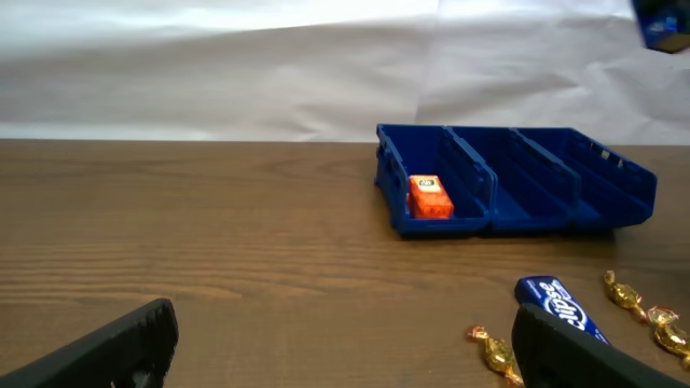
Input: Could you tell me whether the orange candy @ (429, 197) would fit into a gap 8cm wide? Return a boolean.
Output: true
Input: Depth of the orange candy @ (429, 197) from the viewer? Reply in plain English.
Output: The orange candy @ (429, 197) sits about 39.6cm away.
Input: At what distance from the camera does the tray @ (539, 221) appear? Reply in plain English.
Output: Roughly 39.6cm.
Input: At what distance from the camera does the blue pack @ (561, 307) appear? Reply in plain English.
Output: Its depth is about 29.5cm.
